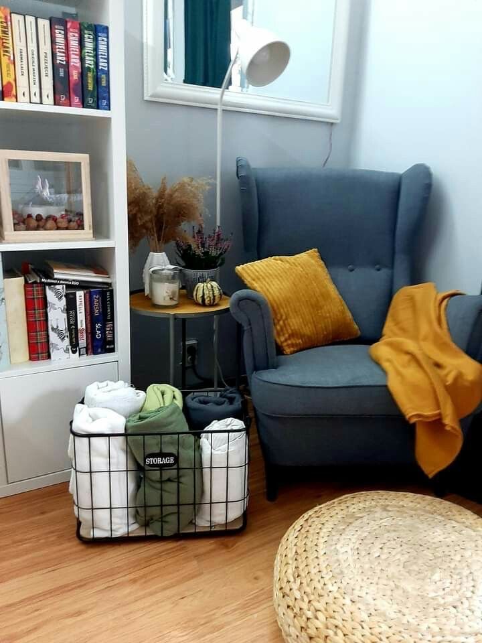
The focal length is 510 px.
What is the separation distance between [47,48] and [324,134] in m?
1.34

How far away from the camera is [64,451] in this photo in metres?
1.62

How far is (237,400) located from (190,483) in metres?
0.30

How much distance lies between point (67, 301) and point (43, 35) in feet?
2.36

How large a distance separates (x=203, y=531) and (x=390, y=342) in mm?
798

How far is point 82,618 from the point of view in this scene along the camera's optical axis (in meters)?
1.16

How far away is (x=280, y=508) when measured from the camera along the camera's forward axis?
1573 mm

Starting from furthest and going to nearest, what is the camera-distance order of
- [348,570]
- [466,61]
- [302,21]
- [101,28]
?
1. [302,21]
2. [466,61]
3. [101,28]
4. [348,570]

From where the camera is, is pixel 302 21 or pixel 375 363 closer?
pixel 375 363

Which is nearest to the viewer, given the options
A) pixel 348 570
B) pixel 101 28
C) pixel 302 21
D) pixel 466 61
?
pixel 348 570

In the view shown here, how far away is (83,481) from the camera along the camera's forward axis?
1349 millimetres

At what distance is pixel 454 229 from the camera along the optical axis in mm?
1922

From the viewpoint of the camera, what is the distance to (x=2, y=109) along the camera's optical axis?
134 centimetres

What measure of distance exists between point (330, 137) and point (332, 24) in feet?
1.52

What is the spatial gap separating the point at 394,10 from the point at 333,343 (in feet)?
4.67

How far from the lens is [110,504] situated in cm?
136

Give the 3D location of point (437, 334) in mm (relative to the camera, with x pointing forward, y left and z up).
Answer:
(1548, -601, -40)

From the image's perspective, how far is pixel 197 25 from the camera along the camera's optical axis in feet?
6.27

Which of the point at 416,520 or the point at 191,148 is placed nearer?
the point at 416,520

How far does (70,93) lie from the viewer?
4.56 feet

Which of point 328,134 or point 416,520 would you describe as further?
point 328,134

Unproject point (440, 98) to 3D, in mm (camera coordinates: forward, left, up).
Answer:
(1936, -764, 851)

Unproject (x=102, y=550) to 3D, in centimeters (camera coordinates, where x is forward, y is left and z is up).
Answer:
(138, 38, -62)
